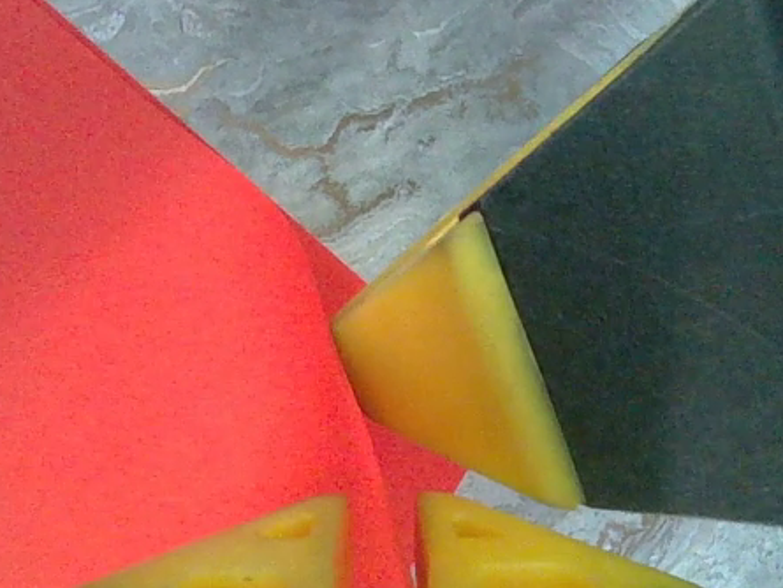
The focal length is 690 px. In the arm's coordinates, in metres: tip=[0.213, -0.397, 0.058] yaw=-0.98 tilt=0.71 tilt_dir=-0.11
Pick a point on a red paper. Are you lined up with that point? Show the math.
Red paper: pixel (69, 368)
Going straight down, the gripper lands at: (274, 475)
Error right in the picture ≈ -0.036 m
Error up in the picture ≈ 0.020 m
Picture right, in the arm's axes = (cos(yaw), sin(yaw)) = (cos(-0.98), sin(-0.98)) = (0.557, -0.830)
Picture up, in the arm's axes = (-sin(yaw), cos(yaw)) = (0.830, 0.557)
Move = error right · picture right + error up · picture up = -0.036 · (0.557, -0.830) + 0.020 · (0.830, 0.557) = (-0.003, 0.041) m
Target = tip + move = (0.213, -0.397) + (-0.003, 0.041) = (0.210, -0.356) m
Length of the move = √((-0.003)² + 0.041²) = 0.041 m
Lined up (within 0.02 m)? 0.041 ≥ 0.02, so no
